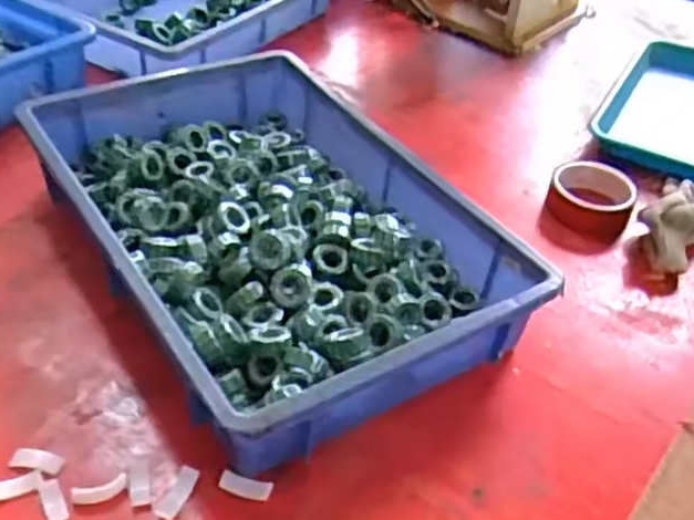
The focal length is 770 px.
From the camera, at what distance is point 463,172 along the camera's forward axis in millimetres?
847

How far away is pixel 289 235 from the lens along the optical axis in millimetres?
624

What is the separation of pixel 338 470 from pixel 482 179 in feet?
1.347

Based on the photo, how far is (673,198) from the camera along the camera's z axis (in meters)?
0.732

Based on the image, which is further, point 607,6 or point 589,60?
point 607,6

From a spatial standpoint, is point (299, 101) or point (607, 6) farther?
point (607, 6)

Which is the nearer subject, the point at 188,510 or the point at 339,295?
the point at 188,510

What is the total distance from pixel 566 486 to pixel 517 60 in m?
0.709

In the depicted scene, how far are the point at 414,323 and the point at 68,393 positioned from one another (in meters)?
0.261

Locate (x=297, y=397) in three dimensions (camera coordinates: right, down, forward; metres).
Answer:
(-0.031, 0.086, 0.481)

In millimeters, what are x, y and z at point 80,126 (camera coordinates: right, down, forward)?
(-256, -128, 750)

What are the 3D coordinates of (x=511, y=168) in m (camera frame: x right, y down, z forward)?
(0.183, -0.101, 0.846)

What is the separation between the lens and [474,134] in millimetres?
914

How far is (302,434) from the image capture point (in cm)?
50.5

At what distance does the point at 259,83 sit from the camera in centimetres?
83.7

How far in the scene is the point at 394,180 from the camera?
731 millimetres

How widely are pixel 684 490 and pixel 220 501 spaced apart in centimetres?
31.8

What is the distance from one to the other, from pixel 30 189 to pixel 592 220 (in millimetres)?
570

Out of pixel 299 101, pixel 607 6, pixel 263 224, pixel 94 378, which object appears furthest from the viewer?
pixel 607 6

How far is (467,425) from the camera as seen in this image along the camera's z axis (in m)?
0.573

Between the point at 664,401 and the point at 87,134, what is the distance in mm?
575

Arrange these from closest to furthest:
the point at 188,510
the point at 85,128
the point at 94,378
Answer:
the point at 188,510, the point at 94,378, the point at 85,128

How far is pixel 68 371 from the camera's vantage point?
0.584m
